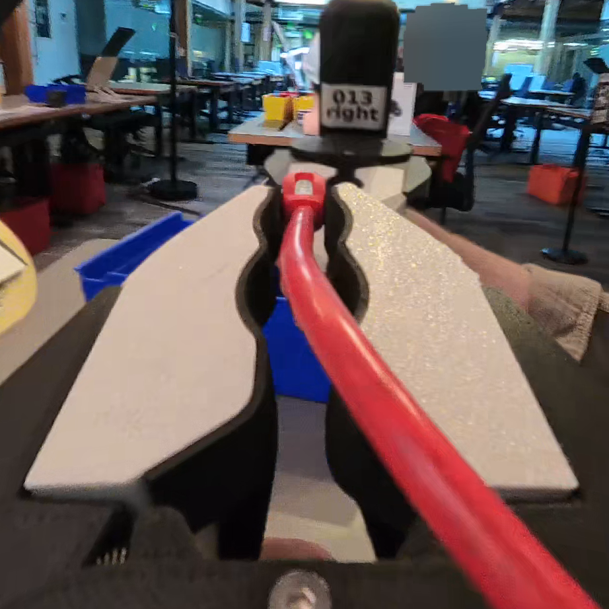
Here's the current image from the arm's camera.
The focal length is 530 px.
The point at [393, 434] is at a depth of 6.6 centimeters.
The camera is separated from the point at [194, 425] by 7.2 centimeters.
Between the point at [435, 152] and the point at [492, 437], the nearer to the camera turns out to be the point at [492, 437].
